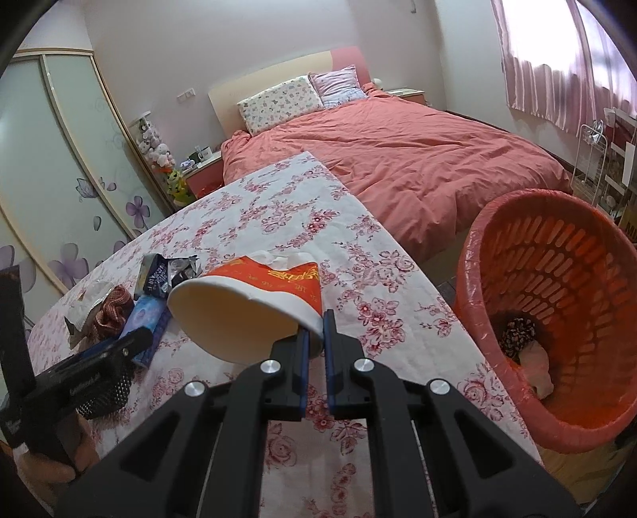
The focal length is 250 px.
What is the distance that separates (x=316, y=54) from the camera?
5.481ft

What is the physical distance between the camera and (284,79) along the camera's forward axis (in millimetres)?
1743

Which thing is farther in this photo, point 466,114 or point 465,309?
point 466,114

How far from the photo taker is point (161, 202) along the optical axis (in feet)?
6.790

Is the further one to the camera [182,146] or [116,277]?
[182,146]

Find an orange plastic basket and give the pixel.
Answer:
[565,302]

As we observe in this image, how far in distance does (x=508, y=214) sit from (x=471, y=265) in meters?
0.111

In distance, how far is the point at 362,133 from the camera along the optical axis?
119.0cm

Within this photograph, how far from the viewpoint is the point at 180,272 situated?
8.56 inches

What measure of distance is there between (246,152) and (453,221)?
1413 mm

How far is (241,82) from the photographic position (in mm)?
1675

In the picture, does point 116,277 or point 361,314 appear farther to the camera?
point 116,277

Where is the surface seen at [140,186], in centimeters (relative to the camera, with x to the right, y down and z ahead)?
(-161.4, -67.6, 174.5)

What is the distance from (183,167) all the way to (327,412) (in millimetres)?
2265

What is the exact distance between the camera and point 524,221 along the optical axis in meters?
0.214

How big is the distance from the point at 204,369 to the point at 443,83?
3393 mm

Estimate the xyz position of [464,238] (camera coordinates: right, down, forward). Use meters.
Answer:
(0.414, -0.062, 0.597)

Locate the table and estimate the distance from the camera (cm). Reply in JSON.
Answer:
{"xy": [278, 207], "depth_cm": 29.4}

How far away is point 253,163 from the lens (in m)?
1.267
